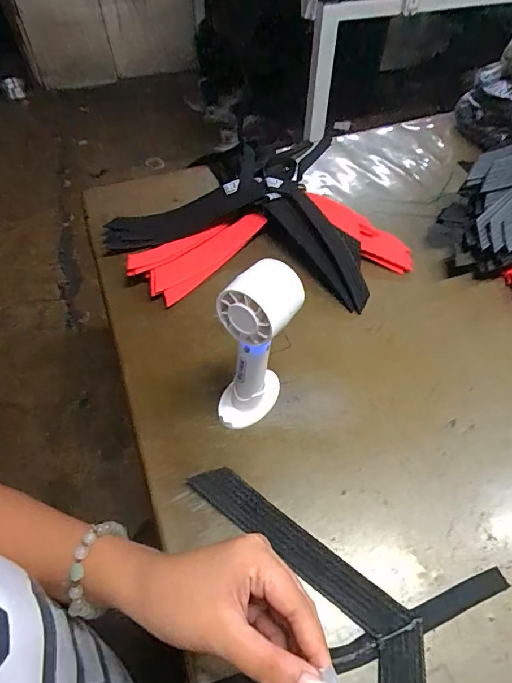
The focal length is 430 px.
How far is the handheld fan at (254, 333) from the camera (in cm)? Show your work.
Opposite edges: (272, 259), (226, 426)
Actual size: about 14.8 cm
Apparent size = sqrt((272 - 226)^2 + (426 - 259)^2) = 173 px
Distance = focal length * actual size / apparent size = 430 * 14.8 / 173 = 36.8 cm
